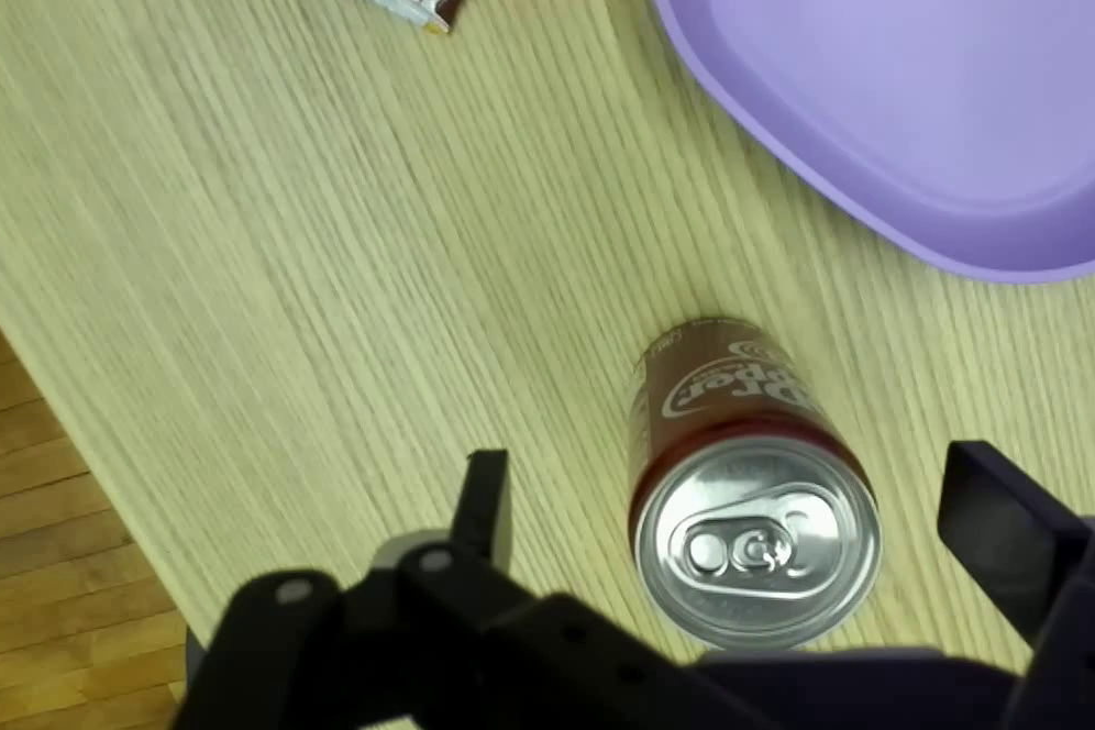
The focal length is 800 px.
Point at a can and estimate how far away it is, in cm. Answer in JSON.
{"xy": [751, 515], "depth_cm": 17.7}
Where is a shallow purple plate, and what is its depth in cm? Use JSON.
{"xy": [1025, 130], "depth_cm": 24.1}
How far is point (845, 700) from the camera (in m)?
0.087
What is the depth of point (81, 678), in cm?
124.4
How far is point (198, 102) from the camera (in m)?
0.255
